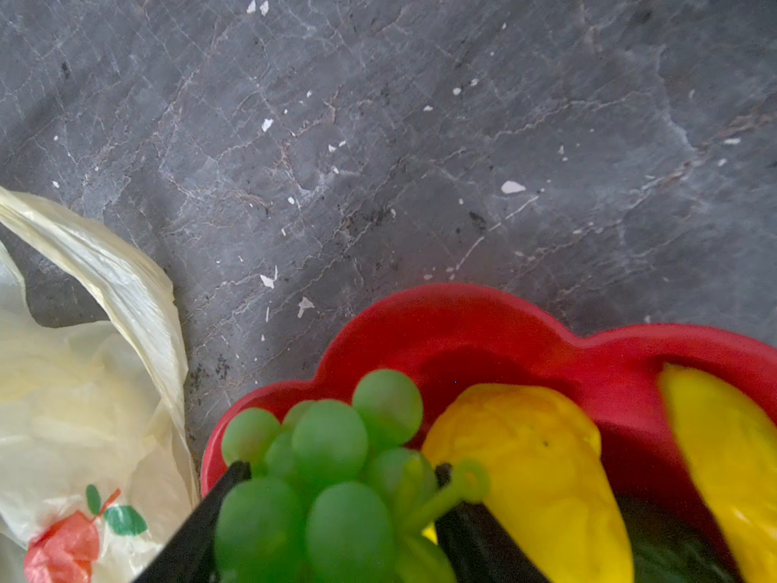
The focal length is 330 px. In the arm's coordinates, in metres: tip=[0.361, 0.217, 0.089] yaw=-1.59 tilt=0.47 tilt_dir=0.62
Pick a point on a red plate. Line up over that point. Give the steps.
Red plate: pixel (459, 335)
Going straight down, the gripper lands at: (384, 380)
Error right in the picture ≈ 0.033 m
Error up in the picture ≈ 0.032 m
Picture right, in the arm's axes = (cos(yaw), sin(yaw)) = (cos(-1.59), sin(-1.59)) = (-0.019, -1.000)
Picture up, in the arm's axes = (-sin(yaw), cos(yaw)) = (1.000, -0.019)
Move = error right × picture right + error up × picture up = 0.033 × (-0.019, -1.000) + 0.032 × (1.000, -0.019) = (0.031, -0.034) m
Target = tip + move = (0.361, 0.217) + (0.031, -0.034) = (0.392, 0.183) m
Length of the move = √(0.031² + (-0.034)²) = 0.046 m
Already lined up (within 0.02 m)? 0.046 ≥ 0.02, so no
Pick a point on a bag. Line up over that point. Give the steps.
Bag: pixel (39, 418)
Going straight down, the gripper lands at: (384, 380)
Error right in the picture ≈ -0.143 m
Error up in the picture ≈ -0.008 m
Picture right, in the arm's axes = (cos(yaw), sin(yaw)) = (cos(-1.59), sin(-1.59)) = (-0.019, -1.000)
Picture up, in the arm's axes = (-sin(yaw), cos(yaw)) = (1.000, -0.019)
Move = error right × picture right + error up × picture up = -0.143 × (-0.019, -1.000) + (-0.008) × (1.000, -0.019) = (-0.005, 0.143) m
Target = tip + move = (0.361, 0.217) + (-0.005, 0.143) = (0.356, 0.360) m
Length of the move = √((-0.005)² + 0.143²) = 0.143 m
Already lined up (within 0.02 m)? 0.143 ≥ 0.02, so no
